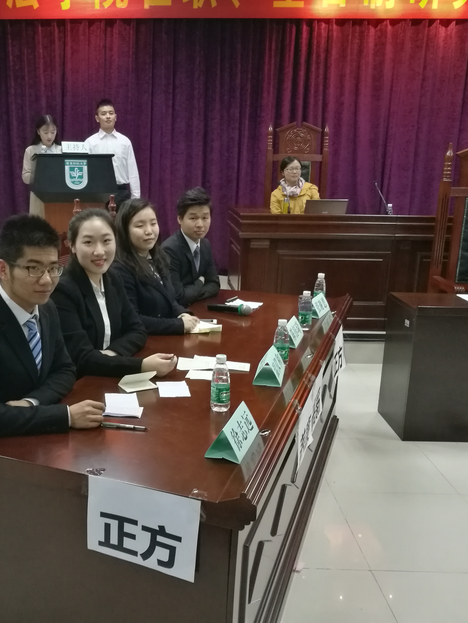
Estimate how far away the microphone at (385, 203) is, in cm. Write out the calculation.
Edge pixels: (375, 181), (387, 215)
Actual size across the line of sight ≈ 28.0 cm
Apparent size = √((387 - 375)² + (215 - 181)²) = 36 px
Focal length ≈ 650 px
Depth = focal length × actual size / apparent size = 650 × 28.0 / 36 = 505.6 cm
